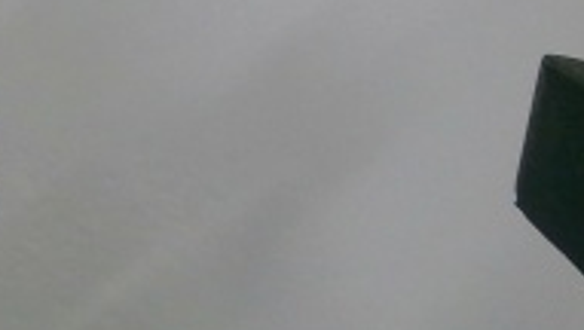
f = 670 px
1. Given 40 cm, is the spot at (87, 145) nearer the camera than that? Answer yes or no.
yes
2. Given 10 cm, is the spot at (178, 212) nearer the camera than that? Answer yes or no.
no
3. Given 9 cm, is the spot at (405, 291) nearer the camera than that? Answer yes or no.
no
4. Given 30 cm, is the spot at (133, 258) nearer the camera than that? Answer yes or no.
yes
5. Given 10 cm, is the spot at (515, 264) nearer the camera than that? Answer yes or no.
no
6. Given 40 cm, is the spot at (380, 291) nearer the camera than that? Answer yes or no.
yes
